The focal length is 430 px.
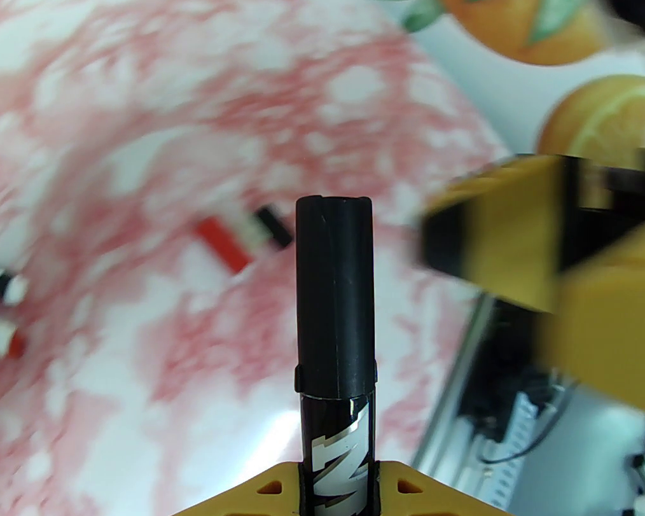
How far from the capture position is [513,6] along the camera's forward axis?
434 mm

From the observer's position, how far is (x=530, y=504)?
0.35 m

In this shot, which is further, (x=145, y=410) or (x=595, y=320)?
(x=145, y=410)

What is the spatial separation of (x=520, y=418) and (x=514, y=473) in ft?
0.19

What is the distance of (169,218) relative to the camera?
25.2 cm

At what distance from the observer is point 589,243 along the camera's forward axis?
5.37 inches

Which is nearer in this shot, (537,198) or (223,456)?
(537,198)

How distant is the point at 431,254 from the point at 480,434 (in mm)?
285

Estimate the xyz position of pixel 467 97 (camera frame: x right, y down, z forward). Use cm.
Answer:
(20.1, -22.6, 54.7)

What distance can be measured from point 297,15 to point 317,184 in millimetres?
202

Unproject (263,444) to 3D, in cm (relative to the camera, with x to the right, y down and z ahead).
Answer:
(-3.6, 11.1, 23.8)

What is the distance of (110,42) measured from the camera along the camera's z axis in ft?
0.85

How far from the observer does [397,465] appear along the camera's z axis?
85 millimetres

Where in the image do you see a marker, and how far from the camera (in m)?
(336, 444), 0.077 m

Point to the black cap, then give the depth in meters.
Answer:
[333, 297], 0.078 meters

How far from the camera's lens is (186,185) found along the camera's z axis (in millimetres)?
265

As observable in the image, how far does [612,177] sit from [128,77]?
0.30 m

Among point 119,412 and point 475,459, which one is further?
point 475,459

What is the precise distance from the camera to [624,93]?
0.43 meters
